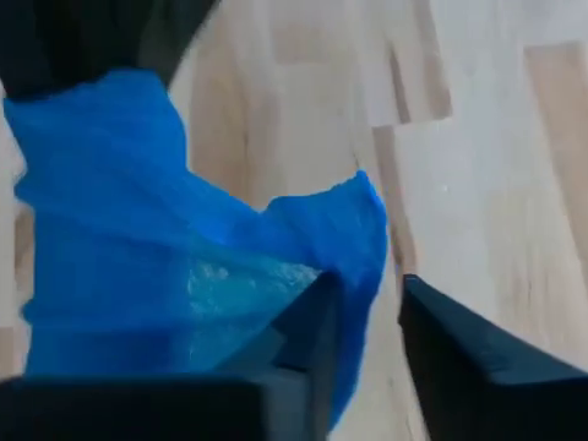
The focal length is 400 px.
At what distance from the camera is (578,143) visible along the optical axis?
0.615 feet

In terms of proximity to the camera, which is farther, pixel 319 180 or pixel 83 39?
pixel 319 180

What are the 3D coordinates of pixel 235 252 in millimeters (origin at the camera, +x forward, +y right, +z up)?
(95, -13, -8)

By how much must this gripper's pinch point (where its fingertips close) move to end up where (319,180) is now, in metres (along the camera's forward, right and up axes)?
(0.089, -0.009, 0.039)

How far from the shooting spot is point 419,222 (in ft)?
0.615

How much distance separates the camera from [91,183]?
0.088 metres

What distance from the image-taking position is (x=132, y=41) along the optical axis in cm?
8.8

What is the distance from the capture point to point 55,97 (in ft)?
0.292

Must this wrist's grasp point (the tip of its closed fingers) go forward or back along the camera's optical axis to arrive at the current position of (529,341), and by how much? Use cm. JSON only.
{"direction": "forward", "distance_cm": 6.5}

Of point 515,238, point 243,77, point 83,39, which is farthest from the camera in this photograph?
point 243,77

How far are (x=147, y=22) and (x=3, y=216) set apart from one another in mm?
165

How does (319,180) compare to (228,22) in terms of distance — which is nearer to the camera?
(319,180)

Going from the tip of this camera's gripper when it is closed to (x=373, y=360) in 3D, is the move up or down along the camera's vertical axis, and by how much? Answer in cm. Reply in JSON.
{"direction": "down", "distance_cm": 4.5}

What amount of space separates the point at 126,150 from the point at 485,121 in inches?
6.88

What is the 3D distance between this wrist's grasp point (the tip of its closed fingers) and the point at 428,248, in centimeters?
8.8

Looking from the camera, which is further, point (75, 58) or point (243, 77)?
point (243, 77)

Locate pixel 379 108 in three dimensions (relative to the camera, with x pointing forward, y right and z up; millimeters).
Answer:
(201, 44, 58)

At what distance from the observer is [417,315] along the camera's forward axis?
8.5 centimetres

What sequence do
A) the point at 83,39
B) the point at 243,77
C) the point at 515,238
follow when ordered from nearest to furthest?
1. the point at 83,39
2. the point at 515,238
3. the point at 243,77

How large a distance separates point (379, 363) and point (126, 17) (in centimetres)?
15.8

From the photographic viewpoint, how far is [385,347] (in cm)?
17.8

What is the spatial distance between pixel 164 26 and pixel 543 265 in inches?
7.20

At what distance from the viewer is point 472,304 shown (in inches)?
6.99

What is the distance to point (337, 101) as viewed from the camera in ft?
0.667

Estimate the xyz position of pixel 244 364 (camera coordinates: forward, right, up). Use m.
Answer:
(0.061, -0.007, -0.022)

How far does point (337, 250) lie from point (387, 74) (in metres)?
0.139

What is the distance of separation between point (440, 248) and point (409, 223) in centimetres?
1.9
